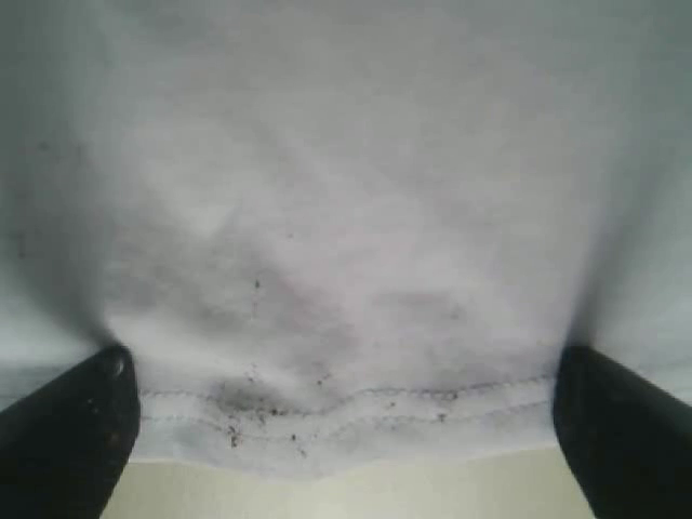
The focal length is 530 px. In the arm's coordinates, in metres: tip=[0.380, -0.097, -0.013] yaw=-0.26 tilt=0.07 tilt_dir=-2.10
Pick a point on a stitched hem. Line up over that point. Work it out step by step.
Stitched hem: at (347, 416)
Where the gripper would land: (351, 381)
Gap right in the image ≈ -0.001 m
Gap up in the image ≈ -0.009 m
Image right, in the arm's axes = (cos(yaw), sin(yaw)) = (cos(-0.26), sin(-0.26)) = (0.966, -0.257)
Image up, in the arm's axes = (-sin(yaw), cos(yaw)) = (0.257, 0.966)
Move = gap right × image right + gap up × image up = -0.001 × (0.966, -0.257) + (-0.009) × (0.257, 0.966) = (-0.003, -0.008) m
Goal = tip + move = (0.380, -0.097) + (-0.003, -0.008) = (0.377, -0.105) m
Length of the move = √((-0.003)² + (-0.008)²) = 0.009 m
Lined up already (within 0.02 m)? 0.009 < 0.02, so yes
